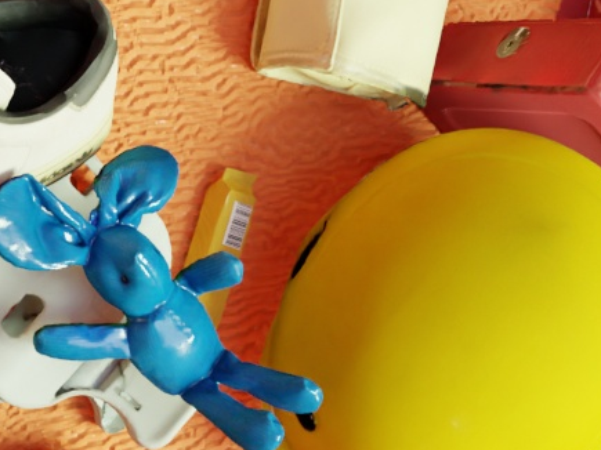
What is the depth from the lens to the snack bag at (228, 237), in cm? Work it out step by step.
Opposite edges: (252, 174), (212, 321)
True size parallel to the image plane ≈ 8.4 cm
Apparent size = √((252 − 212)² + (321 − 174)²) = 152 px
Focal length ≈ 1270 px
Distance from the camera = focal length × true size / apparent size = 1270 × 8.4 / 152 = 70.2 cm
